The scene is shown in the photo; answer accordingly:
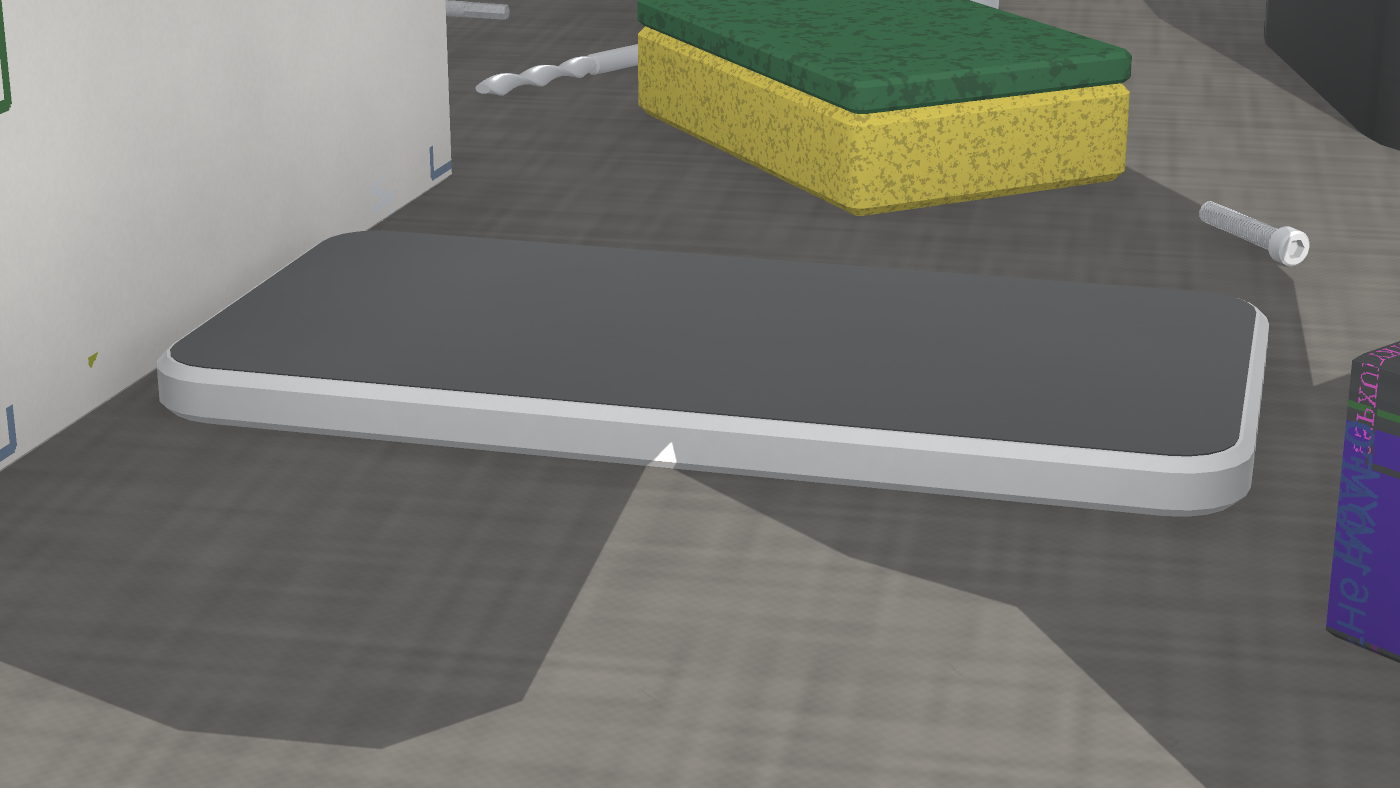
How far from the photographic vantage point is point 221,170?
0.369m

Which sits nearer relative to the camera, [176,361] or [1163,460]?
[1163,460]

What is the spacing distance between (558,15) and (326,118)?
21.4 centimetres

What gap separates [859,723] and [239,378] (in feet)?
0.388

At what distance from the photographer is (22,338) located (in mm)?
319

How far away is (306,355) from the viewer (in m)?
0.338

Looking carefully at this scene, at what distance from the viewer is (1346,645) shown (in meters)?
0.269

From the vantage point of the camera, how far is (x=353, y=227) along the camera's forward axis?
0.418 meters

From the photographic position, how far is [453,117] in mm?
506

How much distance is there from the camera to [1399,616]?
263 millimetres

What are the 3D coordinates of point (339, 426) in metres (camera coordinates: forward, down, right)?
(0.329, 0.004, -0.049)

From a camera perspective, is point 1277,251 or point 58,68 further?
point 1277,251

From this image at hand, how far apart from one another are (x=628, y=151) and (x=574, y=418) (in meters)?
0.168

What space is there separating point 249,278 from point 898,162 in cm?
12.1

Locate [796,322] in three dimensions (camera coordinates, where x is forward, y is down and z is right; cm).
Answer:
(35.1, -1.0, 1.4)

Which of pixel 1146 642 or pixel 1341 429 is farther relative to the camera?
pixel 1341 429

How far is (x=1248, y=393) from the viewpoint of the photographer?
0.323 metres
